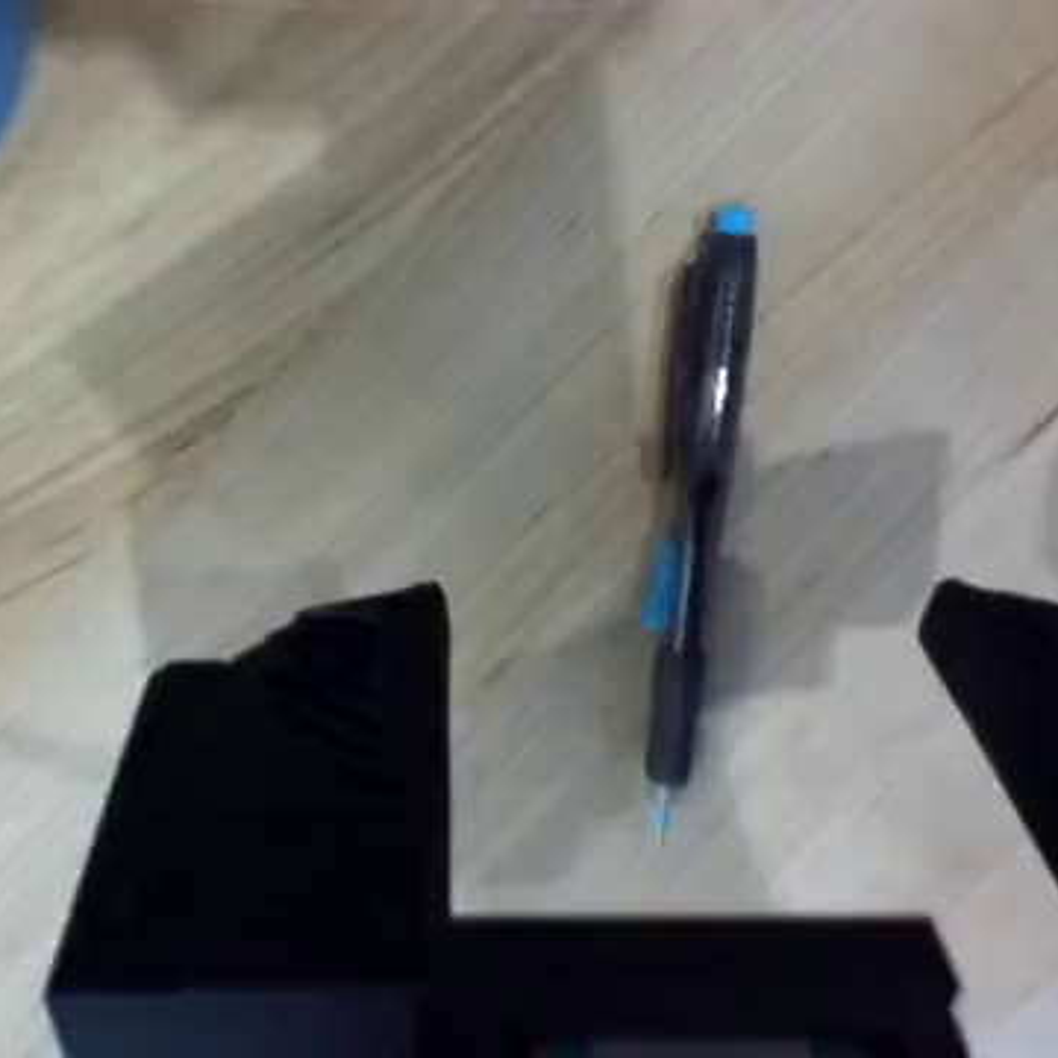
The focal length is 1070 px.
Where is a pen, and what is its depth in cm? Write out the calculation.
Location: (695, 501)
Opposite edges: (661, 833), (721, 204)
Size in the image = √((721 - 661)² + (833 - 204)²) = 632 px
True size ≈ 15.0 cm
Depth = focal length · true size / size in the image = 1070 · 15.0 / 632 = 25.4 cm
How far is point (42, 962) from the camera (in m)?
0.255
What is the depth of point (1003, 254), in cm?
24.2
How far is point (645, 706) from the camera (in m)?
0.260
